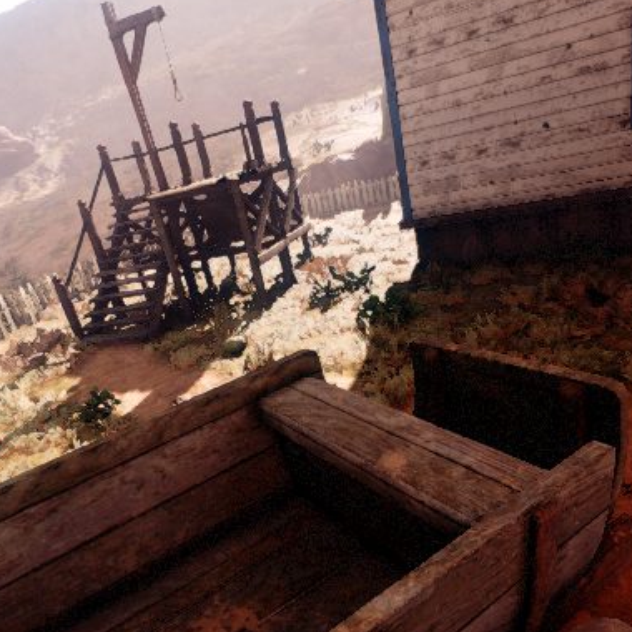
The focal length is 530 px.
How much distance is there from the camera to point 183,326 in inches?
403

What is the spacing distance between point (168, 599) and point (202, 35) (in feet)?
226

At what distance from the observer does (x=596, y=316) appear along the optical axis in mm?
6377

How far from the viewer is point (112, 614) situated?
2.15 metres

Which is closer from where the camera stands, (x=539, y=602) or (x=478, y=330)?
(x=539, y=602)

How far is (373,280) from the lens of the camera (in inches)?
399

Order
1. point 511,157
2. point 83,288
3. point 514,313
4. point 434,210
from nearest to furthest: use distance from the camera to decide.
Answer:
1. point 514,313
2. point 511,157
3. point 434,210
4. point 83,288

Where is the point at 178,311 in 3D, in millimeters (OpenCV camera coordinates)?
(-2932, -40, 11208)

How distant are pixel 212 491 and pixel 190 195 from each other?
25.4 feet

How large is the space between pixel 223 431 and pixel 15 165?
2151 inches

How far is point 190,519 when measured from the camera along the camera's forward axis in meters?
2.48

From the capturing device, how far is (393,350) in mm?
6460

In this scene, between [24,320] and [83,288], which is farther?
[83,288]

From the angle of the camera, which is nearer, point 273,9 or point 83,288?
point 83,288

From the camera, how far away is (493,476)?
1.72 metres

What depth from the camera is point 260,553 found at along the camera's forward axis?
2362 millimetres

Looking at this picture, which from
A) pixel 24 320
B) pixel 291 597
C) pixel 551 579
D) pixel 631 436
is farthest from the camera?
pixel 24 320

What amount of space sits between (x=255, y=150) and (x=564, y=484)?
9893 mm

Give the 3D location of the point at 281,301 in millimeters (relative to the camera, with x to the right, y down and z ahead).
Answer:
(-668, -215, 10100)

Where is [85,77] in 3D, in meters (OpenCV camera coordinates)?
(-26.13, -26.46, 62.03)

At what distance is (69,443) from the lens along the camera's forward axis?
6209 mm

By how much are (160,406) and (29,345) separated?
476cm

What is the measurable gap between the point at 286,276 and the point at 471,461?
9.49 metres
